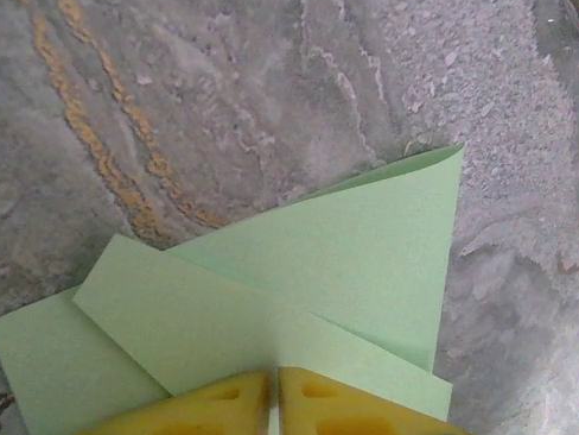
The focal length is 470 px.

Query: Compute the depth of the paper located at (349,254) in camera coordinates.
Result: 10 centimeters.
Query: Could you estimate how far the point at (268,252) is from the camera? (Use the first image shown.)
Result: 8 centimeters.
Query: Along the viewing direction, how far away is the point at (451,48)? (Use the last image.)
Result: 10 centimeters.
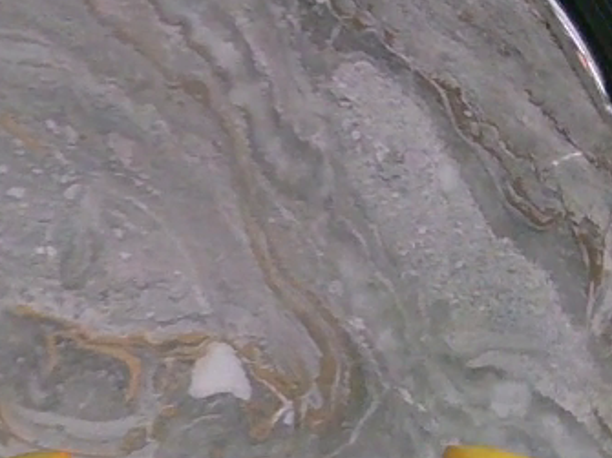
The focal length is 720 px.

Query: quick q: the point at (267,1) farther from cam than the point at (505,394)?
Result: No.
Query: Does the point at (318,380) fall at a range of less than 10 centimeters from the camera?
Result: No.
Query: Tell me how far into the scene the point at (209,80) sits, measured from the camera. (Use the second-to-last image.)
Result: 6 centimeters.
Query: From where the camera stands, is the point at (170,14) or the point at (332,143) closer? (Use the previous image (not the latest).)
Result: The point at (170,14).
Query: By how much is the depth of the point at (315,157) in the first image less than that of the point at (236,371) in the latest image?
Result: 14 centimeters.
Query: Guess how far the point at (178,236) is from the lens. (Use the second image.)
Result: 22 centimeters.
